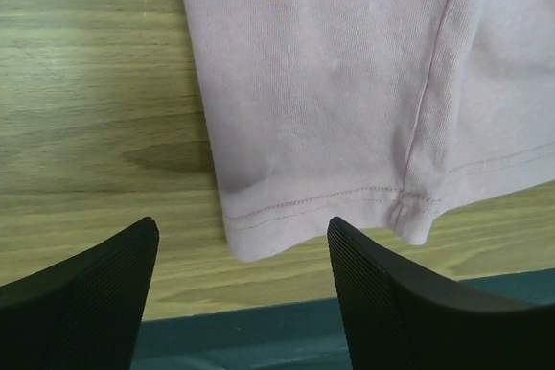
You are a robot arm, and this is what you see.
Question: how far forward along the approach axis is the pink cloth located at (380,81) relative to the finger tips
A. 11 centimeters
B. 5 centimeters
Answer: B

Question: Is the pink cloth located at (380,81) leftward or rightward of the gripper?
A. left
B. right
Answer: B

